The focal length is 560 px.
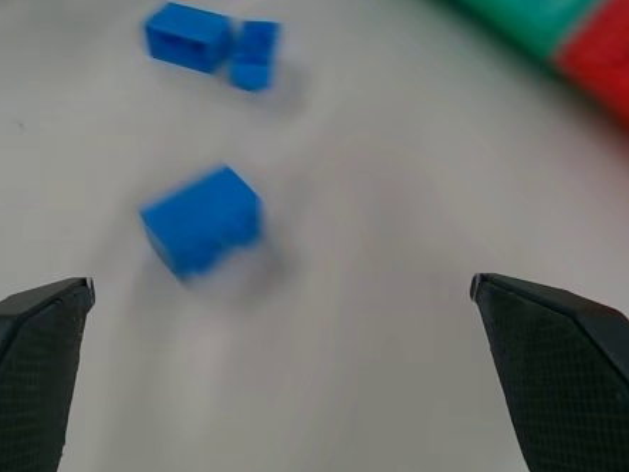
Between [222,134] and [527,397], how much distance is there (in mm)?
141

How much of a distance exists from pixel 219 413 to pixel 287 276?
0.146ft

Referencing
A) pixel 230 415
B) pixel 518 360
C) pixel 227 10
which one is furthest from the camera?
pixel 227 10

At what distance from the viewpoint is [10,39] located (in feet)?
0.750

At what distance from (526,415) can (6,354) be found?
7.4 cm

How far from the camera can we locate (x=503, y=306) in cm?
9.6

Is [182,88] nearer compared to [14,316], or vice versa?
[14,316]

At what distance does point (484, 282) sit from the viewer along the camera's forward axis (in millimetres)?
103

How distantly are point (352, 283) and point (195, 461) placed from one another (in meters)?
0.064

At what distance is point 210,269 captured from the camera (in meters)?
0.162

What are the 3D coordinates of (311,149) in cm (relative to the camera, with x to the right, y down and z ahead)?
(-0.1, -3.0, 19.4)

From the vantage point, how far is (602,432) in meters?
0.070

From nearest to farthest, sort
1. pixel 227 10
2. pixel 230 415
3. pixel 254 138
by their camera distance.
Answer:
pixel 230 415 < pixel 254 138 < pixel 227 10

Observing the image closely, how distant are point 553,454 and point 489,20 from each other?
0.620ft

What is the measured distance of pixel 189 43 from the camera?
0.212 m

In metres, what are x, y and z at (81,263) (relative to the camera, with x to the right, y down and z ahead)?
(-0.069, 0.008, 0.160)

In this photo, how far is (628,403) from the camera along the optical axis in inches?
2.63

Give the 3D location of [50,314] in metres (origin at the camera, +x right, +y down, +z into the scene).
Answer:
(-0.038, 0.011, 0.077)

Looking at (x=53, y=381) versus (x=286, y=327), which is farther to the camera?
(x=286, y=327)

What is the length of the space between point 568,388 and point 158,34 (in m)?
0.193

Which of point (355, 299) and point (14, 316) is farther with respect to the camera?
point (355, 299)

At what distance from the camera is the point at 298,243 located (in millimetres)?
169

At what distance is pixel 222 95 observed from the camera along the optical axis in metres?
0.211
